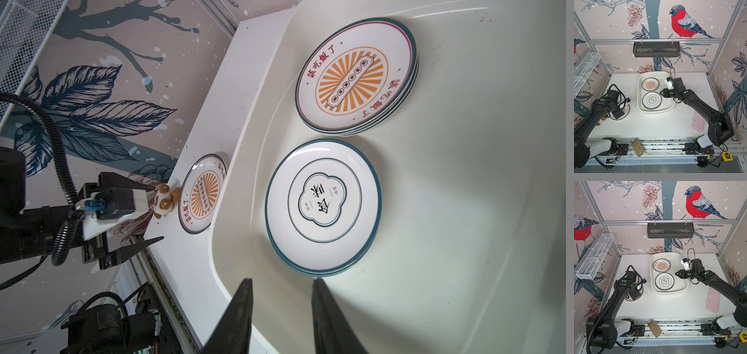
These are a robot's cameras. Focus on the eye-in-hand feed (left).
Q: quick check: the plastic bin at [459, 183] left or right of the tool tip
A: right
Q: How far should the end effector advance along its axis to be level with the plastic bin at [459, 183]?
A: 12.7 cm
